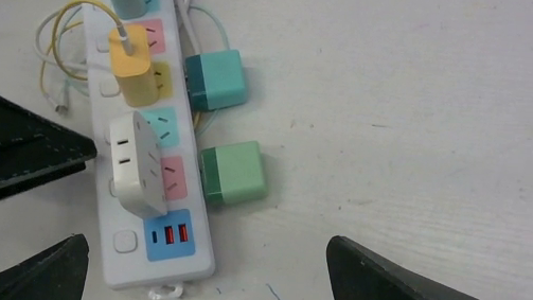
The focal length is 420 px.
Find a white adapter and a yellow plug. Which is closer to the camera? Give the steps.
White adapter: pixel (135, 161), depth ~ 24.8 cm
Yellow plug: pixel (132, 64), depth ~ 28.7 cm
Depths: 24.8 < 28.7
Closer to the camera: white adapter
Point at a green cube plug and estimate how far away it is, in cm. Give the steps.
Position in the image: (232, 172)
Edge pixels: (202, 179), (263, 169)
Span in the image = sqrt((263 - 202)**2 + (179 - 169)**2) = 62 px
Physical span ~ 4.4 cm
Distance = focal length * physical span / span in the image = 420 * 4.4 / 62 = 29.8 cm
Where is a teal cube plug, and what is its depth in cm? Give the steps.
Position in the image: (214, 80)
Edge pixels: (186, 86), (244, 75)
Span in the image = sqrt((244 - 186)**2 + (86 - 75)**2) = 59 px
Physical span ~ 4.6 cm
Distance = focal length * physical span / span in the image = 420 * 4.6 / 59 = 32.7 cm
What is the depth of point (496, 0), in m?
0.29
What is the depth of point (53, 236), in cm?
39.2
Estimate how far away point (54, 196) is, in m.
0.41
